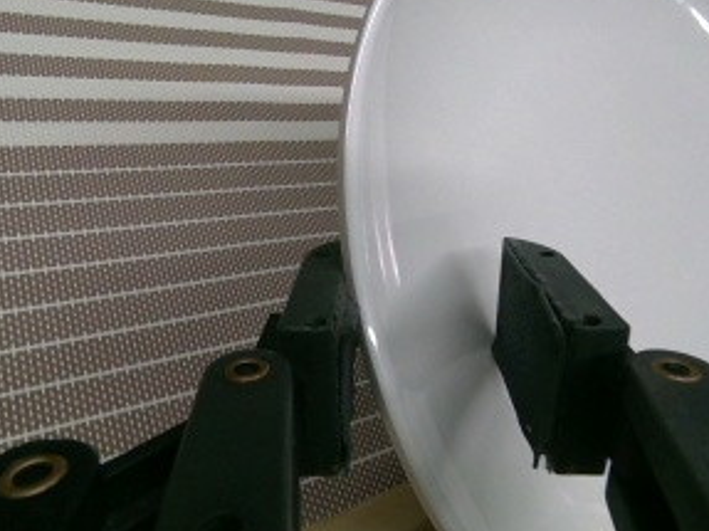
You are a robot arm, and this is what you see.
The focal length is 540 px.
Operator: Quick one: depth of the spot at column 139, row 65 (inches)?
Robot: ~9.2 in
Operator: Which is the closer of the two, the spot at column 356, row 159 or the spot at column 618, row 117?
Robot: the spot at column 356, row 159
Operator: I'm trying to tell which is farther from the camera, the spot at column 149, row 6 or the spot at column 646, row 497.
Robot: the spot at column 149, row 6
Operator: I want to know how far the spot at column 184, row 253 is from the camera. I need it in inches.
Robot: ~7.8 in
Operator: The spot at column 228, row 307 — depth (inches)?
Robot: ~7.7 in
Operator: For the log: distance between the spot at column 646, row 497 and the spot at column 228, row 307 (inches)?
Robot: ~6.1 in
